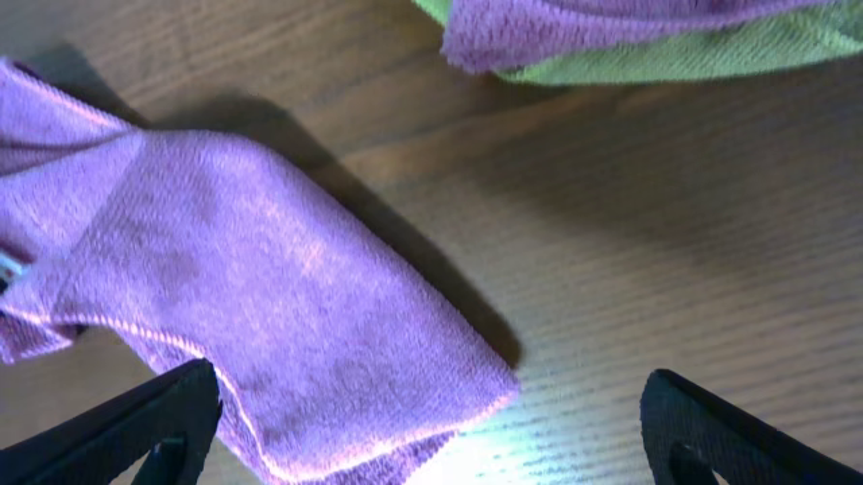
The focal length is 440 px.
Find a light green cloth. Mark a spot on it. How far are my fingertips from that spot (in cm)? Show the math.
Where the fingertips would meet: at (426, 401), depth ~ 9.5 cm
Light green cloth: at (813, 34), depth ~ 13.8 cm
Ahead = object depth - fingertip depth = 13.8 - 9.5 = 4.3 cm
Right of the fingertips ~ 12.3 cm
Down from the fingertips ~ -10.1 cm
Straight-line distance = sqrt(ahead**2 + right**2 + down**2) = sqrt(4.3**2 + 12.3**2 + (-10.1)**2) = 16.5 cm
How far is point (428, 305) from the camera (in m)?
0.16
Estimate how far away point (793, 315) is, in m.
0.15
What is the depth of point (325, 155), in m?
0.19
